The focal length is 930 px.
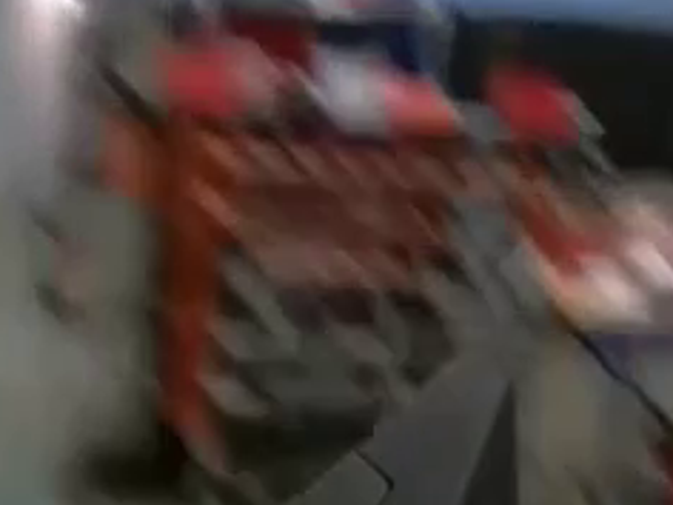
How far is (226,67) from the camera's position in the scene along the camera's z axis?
7.985 feet

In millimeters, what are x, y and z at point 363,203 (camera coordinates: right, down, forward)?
(79, -124, 2343)

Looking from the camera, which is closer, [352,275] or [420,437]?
[420,437]

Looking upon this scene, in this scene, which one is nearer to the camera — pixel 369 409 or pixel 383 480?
pixel 383 480

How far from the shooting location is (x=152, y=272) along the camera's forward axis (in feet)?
8.897

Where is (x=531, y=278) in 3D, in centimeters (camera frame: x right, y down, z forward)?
(50.9, 6.6, 233.4)

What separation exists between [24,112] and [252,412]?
2.479 metres

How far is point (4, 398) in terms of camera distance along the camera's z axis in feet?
11.209

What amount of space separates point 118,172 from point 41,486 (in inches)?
35.78

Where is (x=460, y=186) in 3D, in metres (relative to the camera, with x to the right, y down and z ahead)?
(0.321, -0.167, 2.316)

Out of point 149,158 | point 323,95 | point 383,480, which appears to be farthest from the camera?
point 149,158

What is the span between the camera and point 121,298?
9.342 ft

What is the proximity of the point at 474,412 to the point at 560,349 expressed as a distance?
2826 mm

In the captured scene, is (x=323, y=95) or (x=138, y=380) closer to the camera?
(x=323, y=95)

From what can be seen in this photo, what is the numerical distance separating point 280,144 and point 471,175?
18.98 inches

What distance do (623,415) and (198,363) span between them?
4.092ft

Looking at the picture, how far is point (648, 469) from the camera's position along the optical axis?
2605 millimetres

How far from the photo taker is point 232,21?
2.567 metres

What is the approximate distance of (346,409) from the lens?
7.956ft

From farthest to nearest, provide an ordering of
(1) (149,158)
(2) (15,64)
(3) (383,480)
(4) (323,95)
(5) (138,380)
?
(2) (15,64), (5) (138,380), (1) (149,158), (4) (323,95), (3) (383,480)

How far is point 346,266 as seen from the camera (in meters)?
2.370

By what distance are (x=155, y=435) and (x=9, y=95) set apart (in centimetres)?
217.4

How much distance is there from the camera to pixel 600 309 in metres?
2.290
